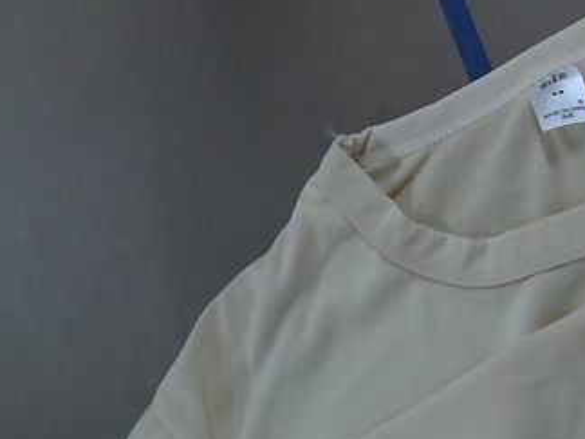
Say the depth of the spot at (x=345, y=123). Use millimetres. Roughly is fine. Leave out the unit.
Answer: 349
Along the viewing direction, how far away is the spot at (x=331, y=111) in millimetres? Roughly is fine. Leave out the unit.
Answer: 355
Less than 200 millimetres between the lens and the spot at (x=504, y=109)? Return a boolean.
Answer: False
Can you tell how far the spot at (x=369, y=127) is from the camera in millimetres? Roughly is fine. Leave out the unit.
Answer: 340
